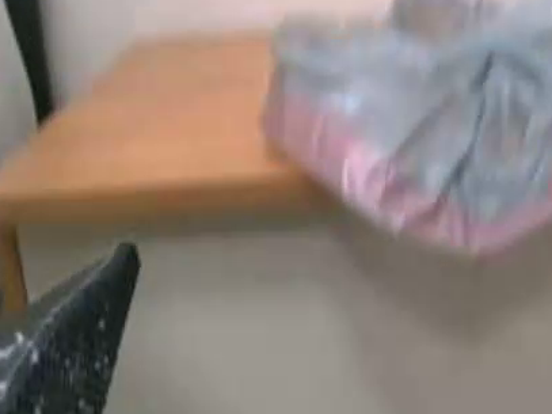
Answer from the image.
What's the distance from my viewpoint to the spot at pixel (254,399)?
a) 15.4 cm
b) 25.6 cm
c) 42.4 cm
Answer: c) 42.4 cm
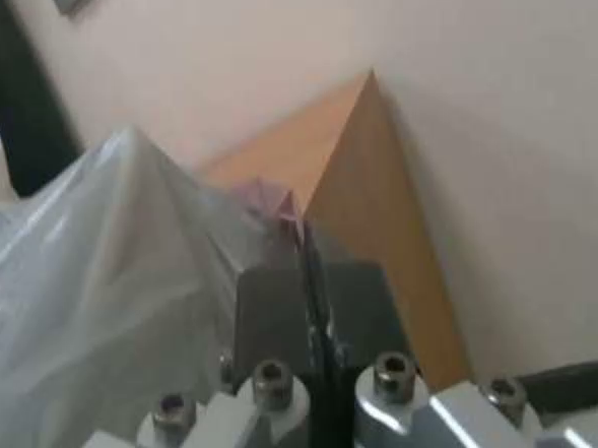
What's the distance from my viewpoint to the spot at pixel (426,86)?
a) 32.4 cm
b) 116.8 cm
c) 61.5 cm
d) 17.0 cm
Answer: c) 61.5 cm
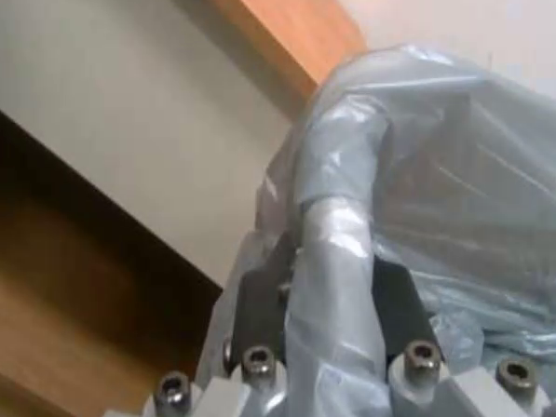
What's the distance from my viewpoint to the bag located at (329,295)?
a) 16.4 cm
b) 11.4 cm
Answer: b) 11.4 cm
